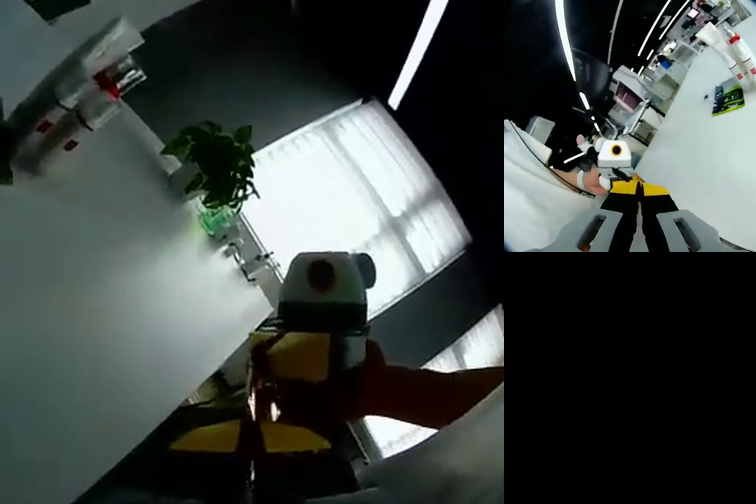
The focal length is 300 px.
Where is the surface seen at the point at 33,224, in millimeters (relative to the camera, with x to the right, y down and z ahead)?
(-206, -32, 230)

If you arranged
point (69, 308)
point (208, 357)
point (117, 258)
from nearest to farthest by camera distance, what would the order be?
point (69, 308) < point (117, 258) < point (208, 357)

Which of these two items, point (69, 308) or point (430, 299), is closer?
point (69, 308)

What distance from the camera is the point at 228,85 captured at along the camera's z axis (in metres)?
2.660

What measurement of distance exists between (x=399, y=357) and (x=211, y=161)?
218.7 centimetres

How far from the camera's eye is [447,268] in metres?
2.294

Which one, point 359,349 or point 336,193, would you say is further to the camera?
point 336,193

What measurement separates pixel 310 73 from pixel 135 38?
295.5cm

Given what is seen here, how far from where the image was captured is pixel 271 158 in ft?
8.633

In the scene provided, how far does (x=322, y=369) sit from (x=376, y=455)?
285.5 centimetres

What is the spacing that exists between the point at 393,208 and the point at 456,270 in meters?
0.817

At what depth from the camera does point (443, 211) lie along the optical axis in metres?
2.399

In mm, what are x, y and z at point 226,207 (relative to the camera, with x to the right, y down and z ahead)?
(-101, -184, 1219)

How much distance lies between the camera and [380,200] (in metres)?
2.485

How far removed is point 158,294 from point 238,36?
3.391 meters

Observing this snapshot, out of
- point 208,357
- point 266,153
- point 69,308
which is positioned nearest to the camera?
point 69,308

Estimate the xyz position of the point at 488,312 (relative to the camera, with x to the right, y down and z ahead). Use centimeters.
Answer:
(227.7, 49.9, 217.0)

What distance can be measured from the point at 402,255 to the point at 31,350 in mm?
2674

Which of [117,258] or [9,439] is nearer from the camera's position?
[9,439]

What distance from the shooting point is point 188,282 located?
1.974ft

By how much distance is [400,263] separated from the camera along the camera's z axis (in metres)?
2.387

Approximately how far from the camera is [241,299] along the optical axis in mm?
1060

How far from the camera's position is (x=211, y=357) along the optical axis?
467 mm
